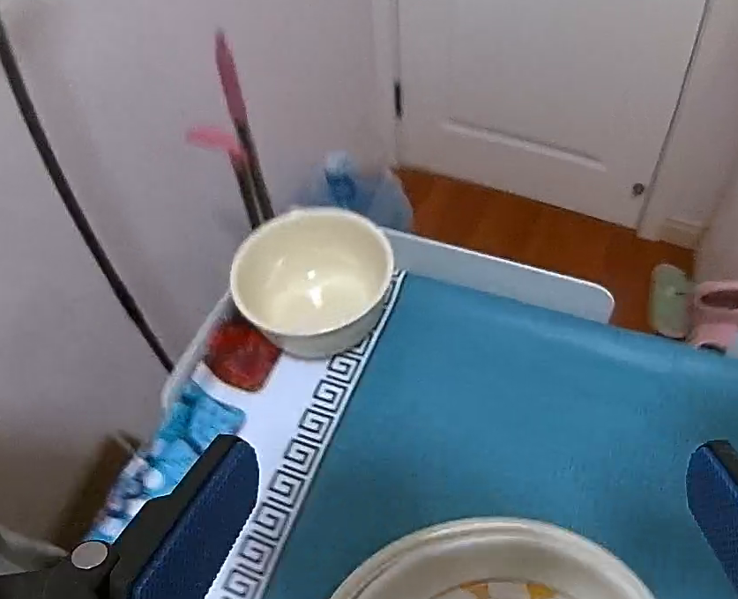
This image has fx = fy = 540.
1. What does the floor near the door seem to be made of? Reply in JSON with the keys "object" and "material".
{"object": "floor", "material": "wood"}
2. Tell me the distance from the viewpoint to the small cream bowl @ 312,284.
It's about 0.405 metres away.
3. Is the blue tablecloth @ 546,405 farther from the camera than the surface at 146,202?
no
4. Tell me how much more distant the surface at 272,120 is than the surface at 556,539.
Depth difference is 0.737 metres.
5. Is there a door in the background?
Yes, there is.
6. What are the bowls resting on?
They are on a table with a mostly blue cover that has a patterned border.
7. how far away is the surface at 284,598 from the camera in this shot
About 0.292 metres.
